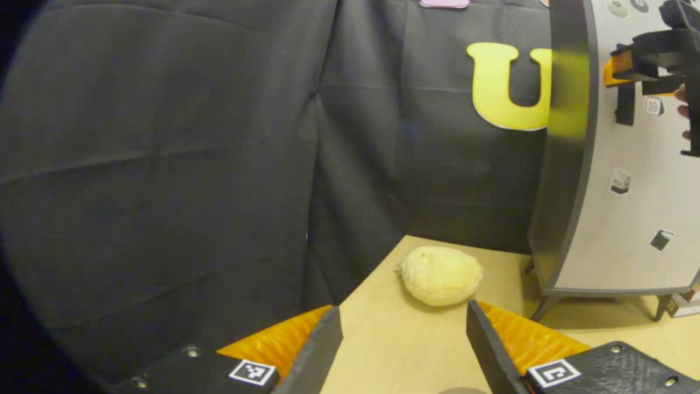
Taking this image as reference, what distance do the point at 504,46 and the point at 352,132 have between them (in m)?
0.620

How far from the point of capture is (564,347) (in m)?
0.076

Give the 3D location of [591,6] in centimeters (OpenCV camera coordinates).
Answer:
(38.6, -36.1, 22.3)

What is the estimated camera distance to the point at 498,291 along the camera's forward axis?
0.598m

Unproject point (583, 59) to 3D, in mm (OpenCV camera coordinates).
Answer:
(383, -261, 292)

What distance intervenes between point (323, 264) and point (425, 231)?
1.442ft

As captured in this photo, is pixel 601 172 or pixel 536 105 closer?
pixel 601 172

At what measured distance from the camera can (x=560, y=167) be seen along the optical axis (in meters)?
0.450

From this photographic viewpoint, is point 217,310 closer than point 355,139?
Yes

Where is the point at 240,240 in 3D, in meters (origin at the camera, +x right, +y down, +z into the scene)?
(-0.332, 0.152, 0.793)

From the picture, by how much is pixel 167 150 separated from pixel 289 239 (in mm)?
503

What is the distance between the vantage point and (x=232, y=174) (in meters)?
0.747

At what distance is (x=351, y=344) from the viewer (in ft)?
1.520

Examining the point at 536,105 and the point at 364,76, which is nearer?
the point at 536,105

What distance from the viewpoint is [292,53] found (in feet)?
2.595

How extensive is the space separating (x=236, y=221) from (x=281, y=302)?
370 mm

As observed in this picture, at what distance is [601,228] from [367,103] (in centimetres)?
78.7

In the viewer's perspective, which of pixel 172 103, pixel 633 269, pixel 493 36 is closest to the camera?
pixel 633 269

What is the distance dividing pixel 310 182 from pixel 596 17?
37.11 inches

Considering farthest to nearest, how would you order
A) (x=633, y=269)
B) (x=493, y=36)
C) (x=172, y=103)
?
(x=493, y=36) > (x=172, y=103) > (x=633, y=269)

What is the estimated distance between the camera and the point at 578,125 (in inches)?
13.60

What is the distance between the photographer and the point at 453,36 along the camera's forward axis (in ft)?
2.472

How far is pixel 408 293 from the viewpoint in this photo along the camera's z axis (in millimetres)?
623
